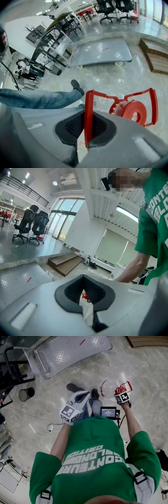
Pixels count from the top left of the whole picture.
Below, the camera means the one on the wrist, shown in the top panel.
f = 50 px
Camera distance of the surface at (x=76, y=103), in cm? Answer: About 85.7 cm.
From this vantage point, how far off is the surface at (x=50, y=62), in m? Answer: About 2.111 m.
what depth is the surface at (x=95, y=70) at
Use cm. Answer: About 84.6 cm.
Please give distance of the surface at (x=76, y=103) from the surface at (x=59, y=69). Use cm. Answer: About 103.9 cm.
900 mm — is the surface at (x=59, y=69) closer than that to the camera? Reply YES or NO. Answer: NO.
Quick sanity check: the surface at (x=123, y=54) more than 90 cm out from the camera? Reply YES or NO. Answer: NO.
